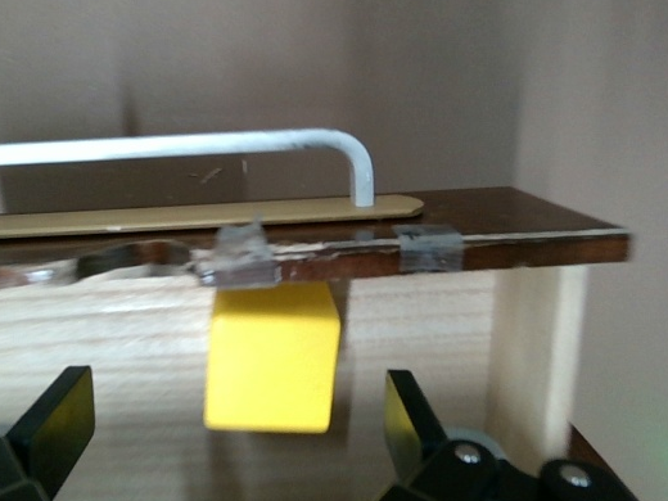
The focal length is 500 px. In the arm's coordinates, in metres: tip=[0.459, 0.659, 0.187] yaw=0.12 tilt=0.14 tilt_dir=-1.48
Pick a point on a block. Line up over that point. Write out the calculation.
Block: at (270, 356)
Going straight down, the gripper lands at: (246, 354)
Offset right in the picture: about 0.009 m
Offset up in the picture: about -0.001 m
Picture right, in the arm's axes = (cos(yaw), sin(yaw)) = (cos(0.12), sin(0.12)) = (0.993, 0.120)
Picture up, in the arm's axes = (-sin(yaw), cos(yaw)) = (-0.120, 0.993)
Move = offset right * picture right + offset up * picture up = 0.009 * (0.993, 0.120) + (-0.001) * (-0.120, 0.993) = (0.009, 0.000) m
New position = tip + move = (0.459, 0.659) + (0.009, 0.000) = (0.468, 0.659) m
Length of the move = sqrt(0.009^2 + 0.000^2) = 0.009 m
Lined up before the move (within 0.02 m)? 0.009 < 0.02, so yes
